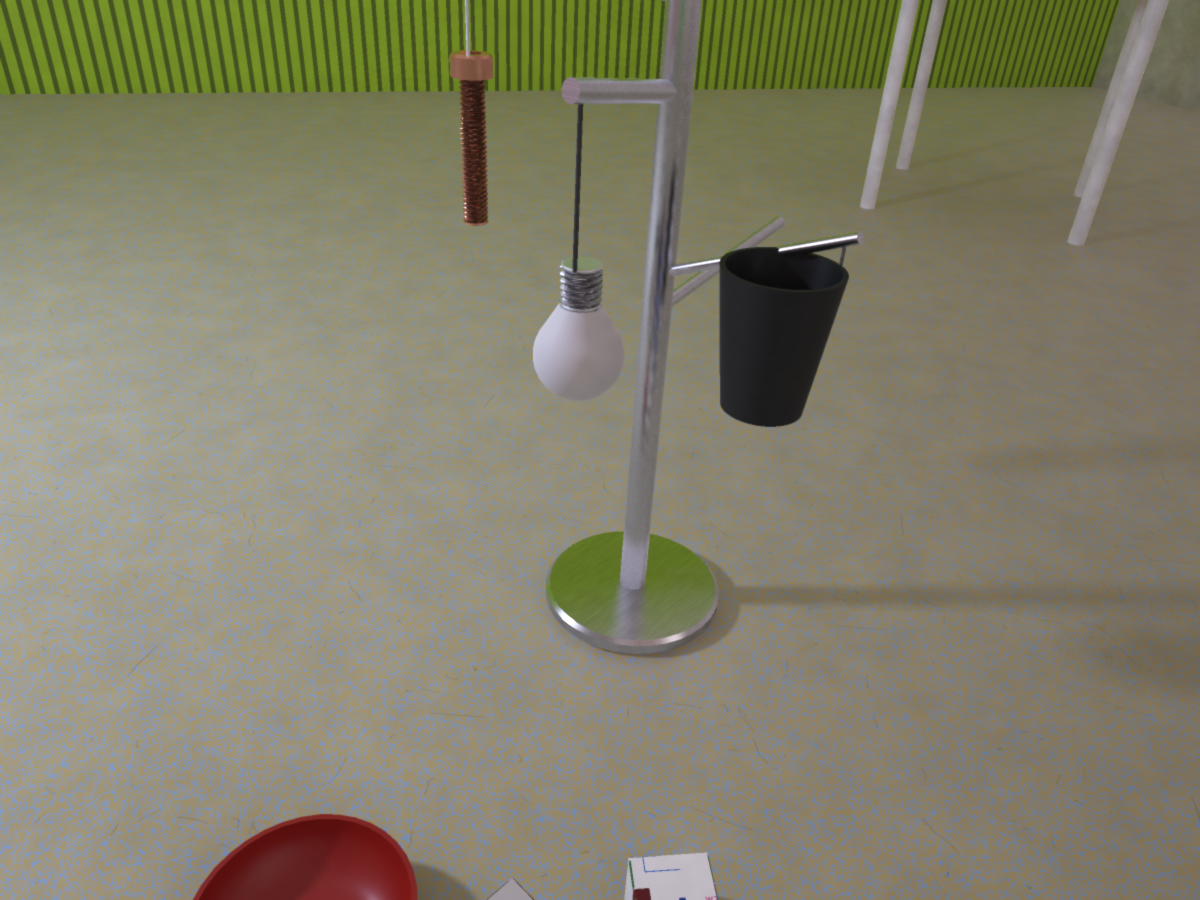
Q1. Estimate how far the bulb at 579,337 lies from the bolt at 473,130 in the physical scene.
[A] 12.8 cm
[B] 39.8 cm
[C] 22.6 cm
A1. C

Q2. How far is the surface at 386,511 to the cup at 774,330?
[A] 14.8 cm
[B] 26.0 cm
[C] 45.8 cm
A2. C

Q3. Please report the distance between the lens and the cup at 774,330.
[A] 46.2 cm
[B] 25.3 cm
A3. A

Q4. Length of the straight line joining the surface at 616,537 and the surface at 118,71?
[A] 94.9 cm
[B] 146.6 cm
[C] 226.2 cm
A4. C

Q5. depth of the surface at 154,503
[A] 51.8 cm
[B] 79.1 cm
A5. B

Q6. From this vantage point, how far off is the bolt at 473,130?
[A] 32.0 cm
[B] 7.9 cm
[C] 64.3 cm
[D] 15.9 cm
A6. C

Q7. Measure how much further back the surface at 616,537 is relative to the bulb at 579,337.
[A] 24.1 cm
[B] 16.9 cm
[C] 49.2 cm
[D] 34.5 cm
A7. A

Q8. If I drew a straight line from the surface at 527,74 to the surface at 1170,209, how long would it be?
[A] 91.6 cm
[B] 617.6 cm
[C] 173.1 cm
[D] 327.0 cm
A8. C

